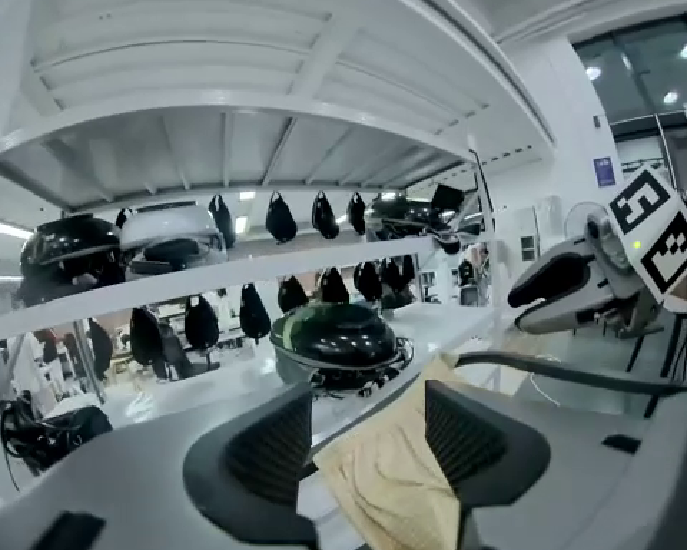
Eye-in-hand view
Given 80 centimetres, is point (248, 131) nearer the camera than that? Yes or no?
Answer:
yes
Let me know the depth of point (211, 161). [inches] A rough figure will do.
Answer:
It's roughly 28 inches from the lens.
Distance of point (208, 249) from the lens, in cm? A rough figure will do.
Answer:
Looks like 53 centimetres.
